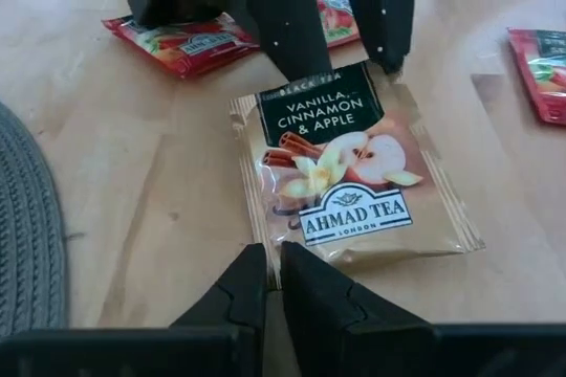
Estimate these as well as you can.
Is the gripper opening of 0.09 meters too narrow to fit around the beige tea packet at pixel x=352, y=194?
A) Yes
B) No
B)
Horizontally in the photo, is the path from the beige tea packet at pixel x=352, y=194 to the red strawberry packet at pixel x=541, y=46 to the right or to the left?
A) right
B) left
A)
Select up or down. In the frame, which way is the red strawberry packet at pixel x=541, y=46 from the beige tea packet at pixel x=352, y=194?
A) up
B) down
A)
